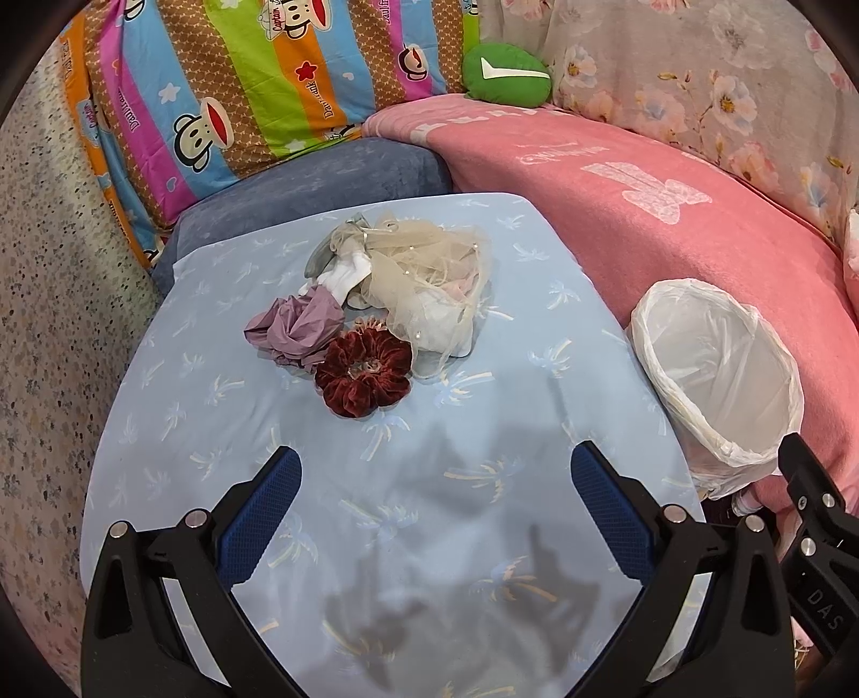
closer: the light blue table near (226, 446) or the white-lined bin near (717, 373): The light blue table.
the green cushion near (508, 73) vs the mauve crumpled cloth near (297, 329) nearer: The mauve crumpled cloth.
